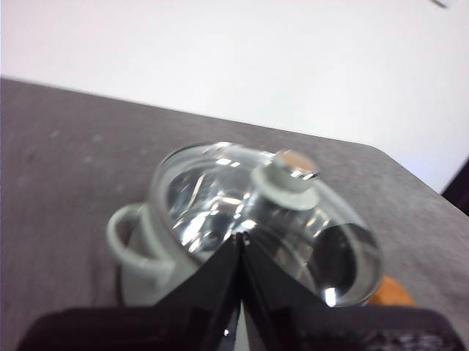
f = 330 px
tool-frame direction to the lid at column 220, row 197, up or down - down
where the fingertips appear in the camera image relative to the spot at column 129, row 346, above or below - above
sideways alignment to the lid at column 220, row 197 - left 24 mm
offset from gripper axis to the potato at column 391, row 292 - right 206 mm, down 237 mm
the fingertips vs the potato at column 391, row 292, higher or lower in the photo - higher
